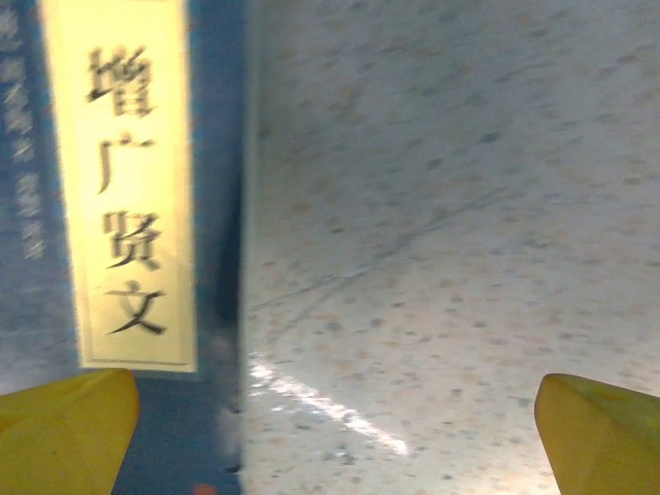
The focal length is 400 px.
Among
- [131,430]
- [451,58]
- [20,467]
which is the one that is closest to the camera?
[20,467]

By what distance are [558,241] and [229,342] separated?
0.369 ft

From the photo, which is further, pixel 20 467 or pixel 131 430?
pixel 131 430

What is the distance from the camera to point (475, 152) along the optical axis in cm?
12.3

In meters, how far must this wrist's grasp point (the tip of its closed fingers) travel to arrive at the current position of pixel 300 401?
0.045

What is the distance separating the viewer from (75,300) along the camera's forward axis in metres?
0.114

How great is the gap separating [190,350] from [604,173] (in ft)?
0.473

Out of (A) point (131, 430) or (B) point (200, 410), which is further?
(B) point (200, 410)

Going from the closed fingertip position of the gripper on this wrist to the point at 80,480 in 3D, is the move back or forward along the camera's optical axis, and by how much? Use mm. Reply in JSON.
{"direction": "back", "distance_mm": 18}

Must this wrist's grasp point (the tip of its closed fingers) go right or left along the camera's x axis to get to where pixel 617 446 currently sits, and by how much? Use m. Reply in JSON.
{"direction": "right", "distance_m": 0.048}

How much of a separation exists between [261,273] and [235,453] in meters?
0.063

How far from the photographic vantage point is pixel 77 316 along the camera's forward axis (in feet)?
0.378

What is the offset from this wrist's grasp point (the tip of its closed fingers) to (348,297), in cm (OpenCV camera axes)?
(0.4, -1.8, 3.4)

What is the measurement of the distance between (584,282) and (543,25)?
3.33 inches

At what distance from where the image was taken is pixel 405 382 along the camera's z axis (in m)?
0.137

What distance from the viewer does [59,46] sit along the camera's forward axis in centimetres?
9.9

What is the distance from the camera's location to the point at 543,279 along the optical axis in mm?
136

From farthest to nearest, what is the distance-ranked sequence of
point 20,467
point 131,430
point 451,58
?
point 451,58, point 131,430, point 20,467

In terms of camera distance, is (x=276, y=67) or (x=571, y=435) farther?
(x=276, y=67)

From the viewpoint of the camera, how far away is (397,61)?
113mm

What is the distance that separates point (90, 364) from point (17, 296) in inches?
1.09

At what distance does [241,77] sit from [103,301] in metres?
0.074

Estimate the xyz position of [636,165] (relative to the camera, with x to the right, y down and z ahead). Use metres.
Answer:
(0.102, -0.027, 0.131)

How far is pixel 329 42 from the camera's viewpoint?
110 mm

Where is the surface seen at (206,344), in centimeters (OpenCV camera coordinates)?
(-3.8, 3.0, 12.2)

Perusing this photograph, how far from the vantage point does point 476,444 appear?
148 mm

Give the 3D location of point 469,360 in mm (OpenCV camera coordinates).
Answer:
(49, 39, 139)
